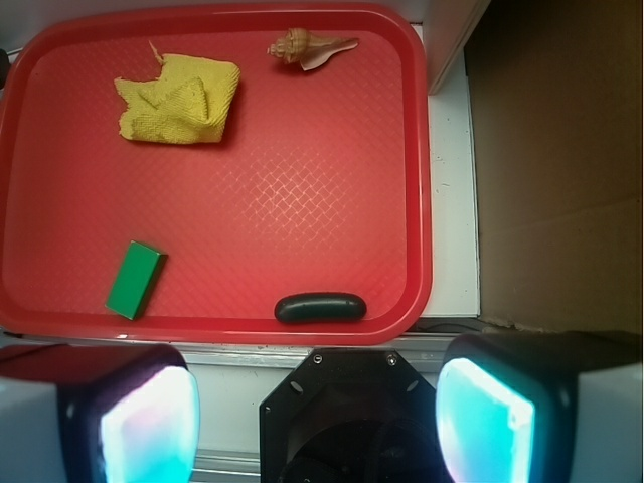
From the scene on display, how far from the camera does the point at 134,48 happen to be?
297mm

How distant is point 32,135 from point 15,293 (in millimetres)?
147

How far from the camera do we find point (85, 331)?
0.262 m

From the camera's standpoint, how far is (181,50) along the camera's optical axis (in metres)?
0.293

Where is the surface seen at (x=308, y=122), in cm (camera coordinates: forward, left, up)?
(28.8, -0.2, 10.8)

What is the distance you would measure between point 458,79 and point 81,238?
367 mm

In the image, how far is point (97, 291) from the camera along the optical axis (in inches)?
10.91

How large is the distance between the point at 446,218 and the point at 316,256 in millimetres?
117

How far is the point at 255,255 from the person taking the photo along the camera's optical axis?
278 mm

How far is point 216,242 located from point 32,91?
0.791ft

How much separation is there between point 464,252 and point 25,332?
0.384m

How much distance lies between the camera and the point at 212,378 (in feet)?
0.901

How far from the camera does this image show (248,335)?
0.849 feet

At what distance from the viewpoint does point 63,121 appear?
0.951ft

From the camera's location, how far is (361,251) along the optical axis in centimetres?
27.9

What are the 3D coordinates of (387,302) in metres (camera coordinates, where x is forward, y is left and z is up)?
(0.273, -0.068, -0.046)

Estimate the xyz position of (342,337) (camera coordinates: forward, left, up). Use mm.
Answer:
(256, -28, -70)

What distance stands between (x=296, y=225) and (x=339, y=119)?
0.102m
